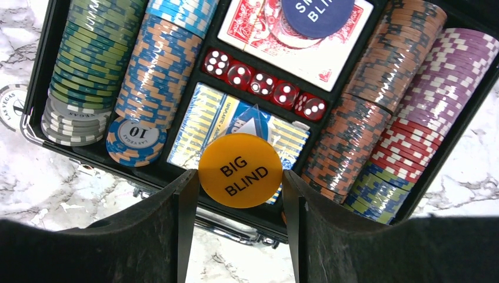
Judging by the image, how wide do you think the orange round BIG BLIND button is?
4.8 cm.
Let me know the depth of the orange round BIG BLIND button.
14.6 cm.
